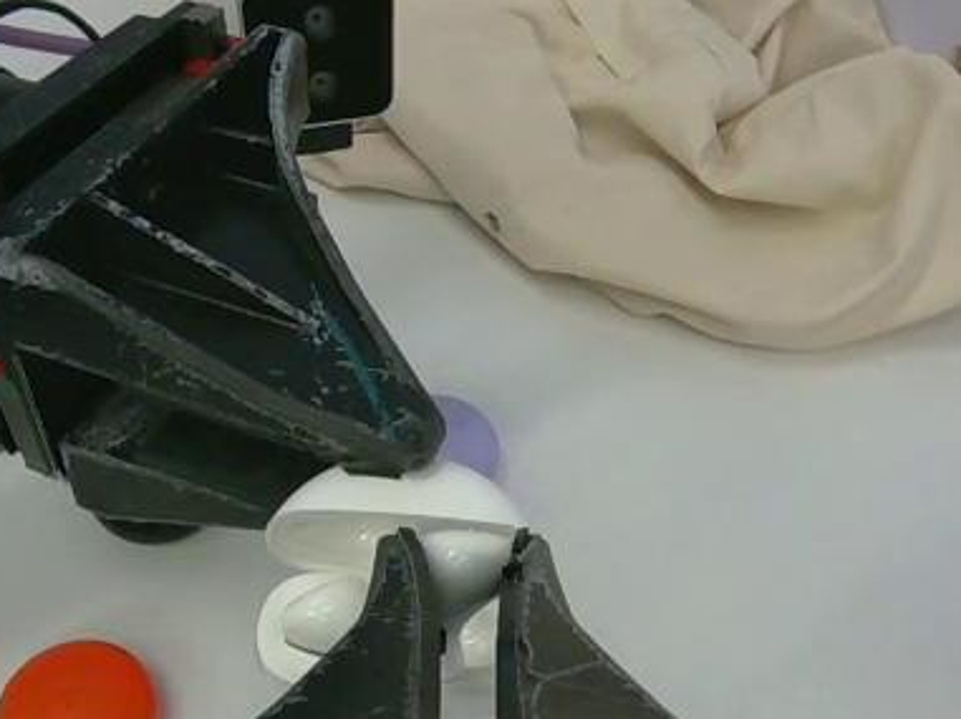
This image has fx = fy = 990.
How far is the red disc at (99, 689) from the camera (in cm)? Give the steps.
Physical size ≈ 4.5 cm
Edge pixels: (3, 689), (155, 689)
Size in pixels = 155 - 3 = 152 px
Depth = focal length · physical size / size in pixels = 990 · 4.5 / 152 = 29.3 cm
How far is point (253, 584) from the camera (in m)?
0.354
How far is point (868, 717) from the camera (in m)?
0.349
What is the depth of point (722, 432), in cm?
41.9
